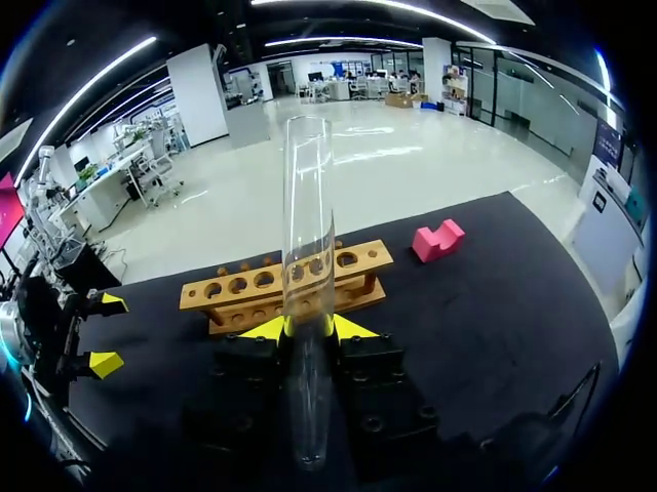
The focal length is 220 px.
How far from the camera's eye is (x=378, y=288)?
0.274m

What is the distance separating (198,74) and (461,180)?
5150 mm

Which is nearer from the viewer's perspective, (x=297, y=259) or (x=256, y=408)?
(x=256, y=408)

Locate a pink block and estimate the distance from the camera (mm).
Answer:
[438,241], 286 mm

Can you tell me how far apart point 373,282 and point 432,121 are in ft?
16.551

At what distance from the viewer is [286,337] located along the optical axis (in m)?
0.099

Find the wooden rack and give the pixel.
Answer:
(278, 287)

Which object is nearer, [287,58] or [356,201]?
[356,201]

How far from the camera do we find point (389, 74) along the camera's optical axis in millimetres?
5064

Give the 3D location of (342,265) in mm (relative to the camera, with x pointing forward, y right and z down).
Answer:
(233, 29, 30)

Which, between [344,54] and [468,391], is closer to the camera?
[468,391]

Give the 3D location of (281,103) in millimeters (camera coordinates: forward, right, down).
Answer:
(5309, -956, -3907)

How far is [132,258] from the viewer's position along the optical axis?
1583mm

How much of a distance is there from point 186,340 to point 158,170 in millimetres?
2913

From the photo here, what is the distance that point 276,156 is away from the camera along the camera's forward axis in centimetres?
284.2

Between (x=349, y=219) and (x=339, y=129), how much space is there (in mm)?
2457

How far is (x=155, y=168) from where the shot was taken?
2.250m

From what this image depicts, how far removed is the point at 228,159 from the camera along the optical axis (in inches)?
119.38

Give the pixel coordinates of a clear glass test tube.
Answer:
(308, 205)

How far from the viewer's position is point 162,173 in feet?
7.125
